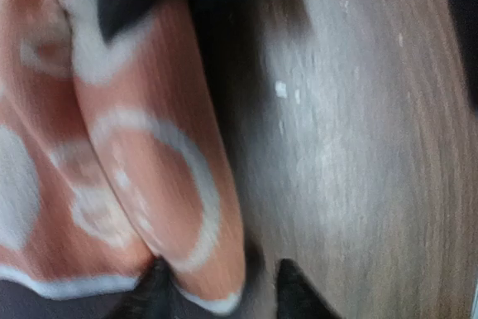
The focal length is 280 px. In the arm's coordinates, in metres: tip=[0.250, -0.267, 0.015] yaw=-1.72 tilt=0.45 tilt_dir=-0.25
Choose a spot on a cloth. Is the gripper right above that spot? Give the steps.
Cloth: at (89, 169)
Spot straight below the gripper: (223, 273)
Offset right in the picture: about -0.043 m
Offset up in the picture: about 0.039 m
Picture right, in the arm's axes = (cos(yaw), sin(yaw)) = (cos(-1.72), sin(-1.72)) = (-0.149, -0.989)
Picture up, in the arm's axes = (-sin(yaw), cos(yaw)) = (0.989, -0.149)
Move = offset right * picture right + offset up * picture up = -0.043 * (-0.149, -0.989) + 0.039 * (0.989, -0.149) = (0.045, 0.037) m
Target = tip + move = (0.250, -0.267) + (0.045, 0.037) = (0.295, -0.230) m
Distance to move = sqrt(0.045^2 + 0.037^2) = 0.058 m
Lined up (within 0.02 m)? 0.058 >= 0.02, so no
